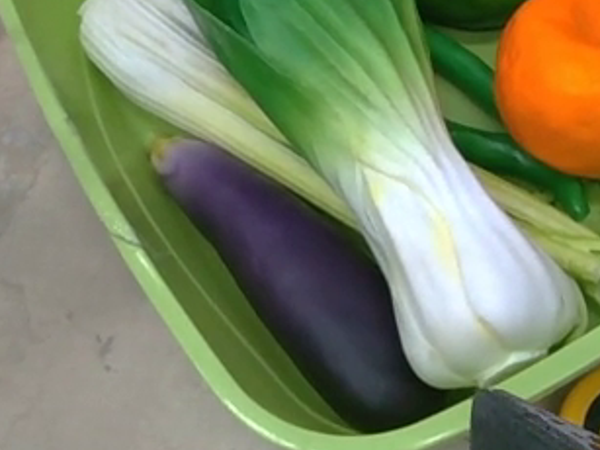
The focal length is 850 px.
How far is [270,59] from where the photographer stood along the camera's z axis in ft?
1.068

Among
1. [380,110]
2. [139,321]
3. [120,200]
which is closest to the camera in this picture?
[380,110]

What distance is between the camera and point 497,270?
27.7 centimetres

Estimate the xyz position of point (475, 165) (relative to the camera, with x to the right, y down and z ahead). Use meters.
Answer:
(0.075, -0.026, 0.374)

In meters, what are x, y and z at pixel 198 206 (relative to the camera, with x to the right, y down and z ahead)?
(-0.046, -0.008, 0.379)

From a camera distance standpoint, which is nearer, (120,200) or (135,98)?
(120,200)

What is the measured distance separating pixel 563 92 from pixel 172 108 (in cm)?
18.3

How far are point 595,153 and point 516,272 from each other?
7.1 cm

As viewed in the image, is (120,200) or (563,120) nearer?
(563,120)

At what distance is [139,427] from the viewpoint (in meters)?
0.377

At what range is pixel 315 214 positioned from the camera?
1.198 ft

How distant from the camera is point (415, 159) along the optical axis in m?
0.306

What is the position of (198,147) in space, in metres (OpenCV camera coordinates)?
(-0.049, -0.036, 0.397)

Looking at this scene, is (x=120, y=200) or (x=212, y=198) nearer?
(x=120, y=200)

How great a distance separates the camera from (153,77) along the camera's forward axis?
411mm

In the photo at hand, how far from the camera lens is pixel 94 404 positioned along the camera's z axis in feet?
1.272

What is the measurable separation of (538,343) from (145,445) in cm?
18.2

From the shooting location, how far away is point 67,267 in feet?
1.395

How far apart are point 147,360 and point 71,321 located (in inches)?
1.92

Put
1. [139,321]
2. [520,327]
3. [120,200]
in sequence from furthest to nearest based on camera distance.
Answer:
[139,321], [120,200], [520,327]

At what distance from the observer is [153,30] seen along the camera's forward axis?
414 mm

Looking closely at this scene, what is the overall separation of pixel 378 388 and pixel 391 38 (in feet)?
0.430

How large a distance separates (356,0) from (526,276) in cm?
12.7
